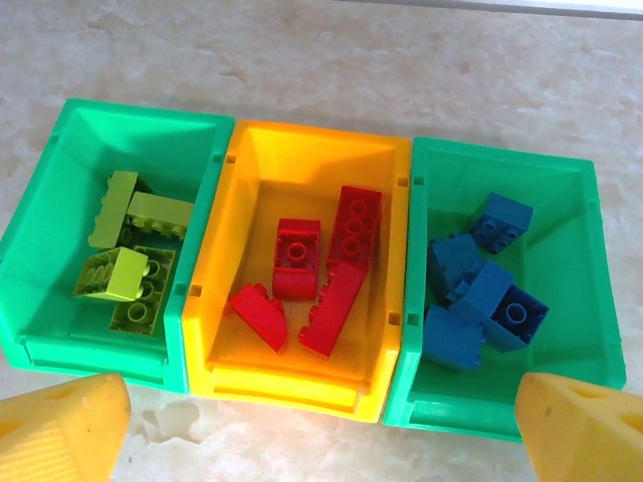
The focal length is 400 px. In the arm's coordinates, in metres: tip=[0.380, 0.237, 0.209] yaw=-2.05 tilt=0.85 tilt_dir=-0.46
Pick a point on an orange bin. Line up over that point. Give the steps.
Orange bin: pixel (284, 170)
Spot straight below the gripper: (328, 405)
Error right in the image ≈ -0.031 m
Error up in the image ≈ 0.170 m
Image right, in the arm's axes = (cos(yaw), sin(yaw)) = (cos(-2.05), sin(-2.05)) = (-0.461, -0.887)
Image up, in the arm's axes = (-sin(yaw), cos(yaw)) = (0.887, -0.461)
Move = error right * image right + error up * image up = -0.031 * (-0.461, -0.887) + 0.170 * (0.887, -0.461) = (0.165, -0.051) m
New position = tip + move = (0.380, 0.237) + (0.165, -0.051) = (0.545, 0.186) m
Length of the move = sqrt(0.165^2 + (-0.051)^2) = 0.173 m
Already lined up (within 0.02 m)? 0.173 >= 0.02, so no
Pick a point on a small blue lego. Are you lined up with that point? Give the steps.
Small blue lego: pixel (512, 326)
Spot straight below the gripper: (328, 405)
Error right in the image ≈ 0.123 m
Error up in the image ≈ 0.048 m
Image right, in the arm's axes = (cos(yaw), sin(yaw)) = (cos(-2.05), sin(-2.05)) = (-0.461, -0.887)
Image up, in the arm's axes = (-sin(yaw), cos(yaw)) = (0.887, -0.461)
Move = error right * image right + error up * image up = 0.123 * (-0.461, -0.887) + 0.048 * (0.887, -0.461) = (-0.014, -0.131) m
New position = tip + move = (0.380, 0.237) + (-0.014, -0.131) = (0.366, 0.106) m
Length of the move = sqrt((-0.014)^2 + (-0.131)^2) = 0.132 m
Lined up (within 0.02 m)? 0.132 >= 0.02, so no
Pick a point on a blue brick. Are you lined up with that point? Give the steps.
Blue brick: pixel (503, 218)
Spot straight below the gripper: (328, 405)
Error right in the image ≈ 0.125 m
Error up in the image ≈ 0.120 m
Image right, in the arm's axes = (cos(yaw), sin(yaw)) = (cos(-2.05), sin(-2.05)) = (-0.461, -0.887)
Image up, in the arm's axes = (-sin(yaw), cos(yaw)) = (0.887, -0.461)
Move = error right * image right + error up * image up = 0.125 * (-0.461, -0.887) + 0.120 * (0.887, -0.461) = (0.049, -0.166) m
New position = tip + move = (0.380, 0.237) + (0.049, -0.166) = (0.429, 0.071) m
Length of the move = sqrt(0.049^2 + (-0.166)^2) = 0.173 m
Lined up (within 0.02 m)? 0.173 >= 0.02, so no
